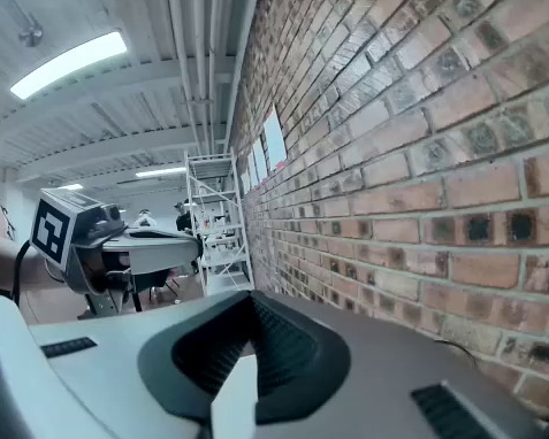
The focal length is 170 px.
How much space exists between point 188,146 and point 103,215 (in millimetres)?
3440

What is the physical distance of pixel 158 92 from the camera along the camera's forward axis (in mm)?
1685

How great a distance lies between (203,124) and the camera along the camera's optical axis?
224.0cm

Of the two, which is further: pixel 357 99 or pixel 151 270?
pixel 357 99

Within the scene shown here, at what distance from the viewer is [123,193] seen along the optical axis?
10.804 ft

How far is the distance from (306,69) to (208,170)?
2.14 meters

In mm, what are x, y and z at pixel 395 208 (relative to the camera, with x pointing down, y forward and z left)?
(-18, 328, -249)

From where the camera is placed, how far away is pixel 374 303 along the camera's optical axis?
0.41 meters

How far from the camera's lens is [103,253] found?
4.92 inches

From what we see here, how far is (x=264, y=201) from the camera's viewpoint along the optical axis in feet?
3.93

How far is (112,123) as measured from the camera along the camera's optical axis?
74.62 inches

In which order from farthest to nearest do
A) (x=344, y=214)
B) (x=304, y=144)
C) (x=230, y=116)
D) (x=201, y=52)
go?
(x=230, y=116), (x=201, y=52), (x=304, y=144), (x=344, y=214)

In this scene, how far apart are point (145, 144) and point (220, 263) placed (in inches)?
104.84

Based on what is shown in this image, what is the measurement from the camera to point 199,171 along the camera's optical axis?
2248 millimetres

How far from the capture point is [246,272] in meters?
2.55

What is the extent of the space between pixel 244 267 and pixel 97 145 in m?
3.68

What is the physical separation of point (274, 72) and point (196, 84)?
1.37 m

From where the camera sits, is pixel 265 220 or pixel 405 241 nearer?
pixel 405 241

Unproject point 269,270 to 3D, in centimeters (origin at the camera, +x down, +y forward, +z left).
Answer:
(39.3, 131.9, 3.1)

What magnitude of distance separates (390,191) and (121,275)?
459 millimetres

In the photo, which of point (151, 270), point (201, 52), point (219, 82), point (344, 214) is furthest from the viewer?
point (219, 82)

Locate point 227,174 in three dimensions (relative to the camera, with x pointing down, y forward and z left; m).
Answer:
(-0.736, 2.671, 0.759)

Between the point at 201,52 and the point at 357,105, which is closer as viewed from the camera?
the point at 357,105
